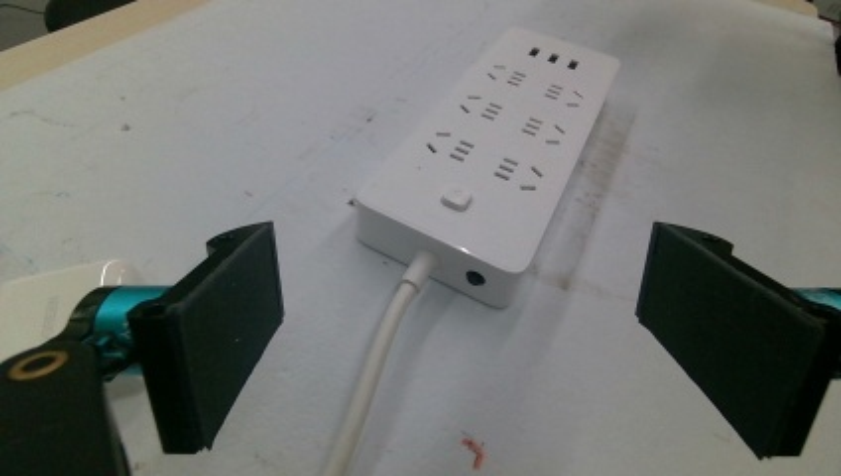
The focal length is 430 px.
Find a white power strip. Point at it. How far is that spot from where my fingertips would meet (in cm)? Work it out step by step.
Where the fingertips would meet: pixel (459, 262), depth ≈ 11.2 cm
White power strip: pixel (459, 199), depth ≈ 19.9 cm
Ahead = object depth - fingertip depth = 19.9 - 11.2 = 8.7 cm
Right of the fingertips ≈ 0.8 cm
Down from the fingertips ≈ -2.4 cm
Straight-line distance = sqrt(ahead^2 + right^2 + down^2) = sqrt(8.7^2 + 0.8^2 + (-2.4)^2) = 9.1 cm
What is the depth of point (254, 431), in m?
0.155
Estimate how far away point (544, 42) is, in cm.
32.9
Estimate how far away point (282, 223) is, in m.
0.224
